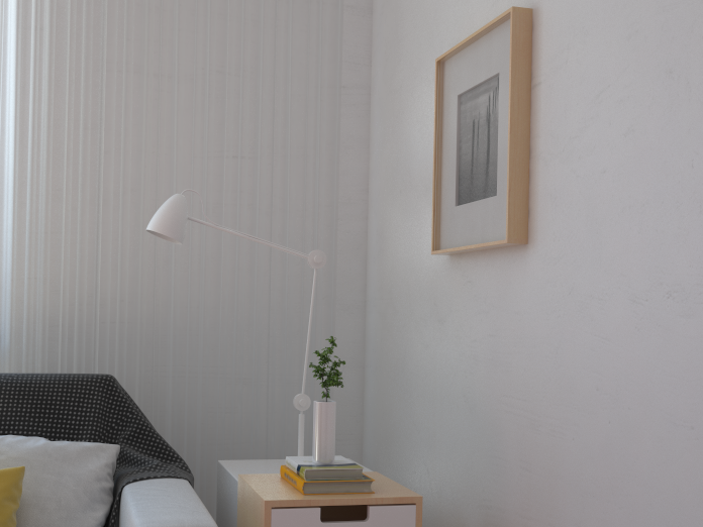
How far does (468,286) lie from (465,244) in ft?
0.43

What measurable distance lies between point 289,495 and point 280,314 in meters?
1.06

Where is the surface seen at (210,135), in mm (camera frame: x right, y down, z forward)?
(-453, -410, 2870)

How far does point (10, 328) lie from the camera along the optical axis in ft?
8.74

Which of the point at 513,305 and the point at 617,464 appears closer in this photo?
the point at 617,464

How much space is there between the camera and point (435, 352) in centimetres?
248

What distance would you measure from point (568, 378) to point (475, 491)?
52 centimetres

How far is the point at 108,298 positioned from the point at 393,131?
1.04 m

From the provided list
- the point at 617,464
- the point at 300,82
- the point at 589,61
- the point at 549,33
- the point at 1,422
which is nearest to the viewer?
the point at 617,464

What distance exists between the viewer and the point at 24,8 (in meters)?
2.70

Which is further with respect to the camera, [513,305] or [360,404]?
[360,404]

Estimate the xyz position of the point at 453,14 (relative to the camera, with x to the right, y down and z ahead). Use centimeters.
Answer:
(27, -67, 247)

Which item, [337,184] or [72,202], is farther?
[337,184]

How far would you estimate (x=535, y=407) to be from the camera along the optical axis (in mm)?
1952

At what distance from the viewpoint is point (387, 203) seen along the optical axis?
9.53ft

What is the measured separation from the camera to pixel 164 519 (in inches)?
70.2

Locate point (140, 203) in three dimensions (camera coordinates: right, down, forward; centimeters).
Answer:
(-66, -19, 278)

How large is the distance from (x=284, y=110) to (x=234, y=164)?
243 mm

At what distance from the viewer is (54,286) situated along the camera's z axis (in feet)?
8.78

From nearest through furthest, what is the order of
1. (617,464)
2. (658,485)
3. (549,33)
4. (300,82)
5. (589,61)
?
(658,485) < (617,464) < (589,61) < (549,33) < (300,82)

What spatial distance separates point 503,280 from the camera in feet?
6.96

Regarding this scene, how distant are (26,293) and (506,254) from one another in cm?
146

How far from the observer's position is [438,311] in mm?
2473
